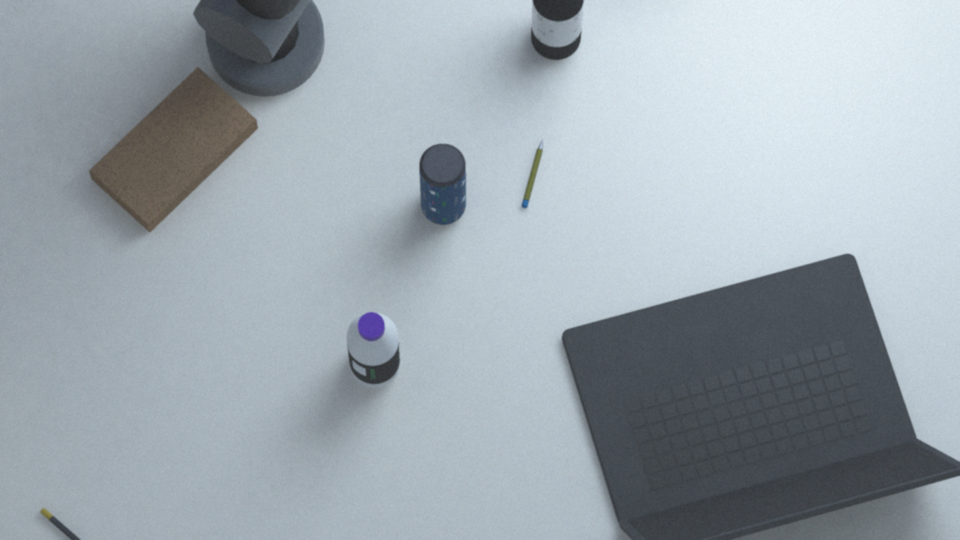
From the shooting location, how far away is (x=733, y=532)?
3.48 m

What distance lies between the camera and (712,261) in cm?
380.0

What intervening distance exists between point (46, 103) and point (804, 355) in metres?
0.94

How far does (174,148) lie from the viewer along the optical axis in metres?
3.81

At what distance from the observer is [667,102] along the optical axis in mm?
3866

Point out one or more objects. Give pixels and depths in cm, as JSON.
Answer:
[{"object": "pen", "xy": [532, 175], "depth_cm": 382.7}, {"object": "box", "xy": [173, 149], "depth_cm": 381.2}]

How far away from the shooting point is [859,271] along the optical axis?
3785 mm

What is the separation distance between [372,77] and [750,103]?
1.474 feet

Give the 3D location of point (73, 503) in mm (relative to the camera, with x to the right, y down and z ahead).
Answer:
(-462, 265, 3704)

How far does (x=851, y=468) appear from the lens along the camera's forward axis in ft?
11.96

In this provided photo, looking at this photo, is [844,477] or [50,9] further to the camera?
[50,9]

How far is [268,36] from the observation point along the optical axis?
3.71 meters

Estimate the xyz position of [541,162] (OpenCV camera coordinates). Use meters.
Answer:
(0.073, -0.127, 3.840)

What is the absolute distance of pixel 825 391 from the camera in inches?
147.08

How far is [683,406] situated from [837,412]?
0.576 ft

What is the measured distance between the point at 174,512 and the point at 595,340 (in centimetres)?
52.0
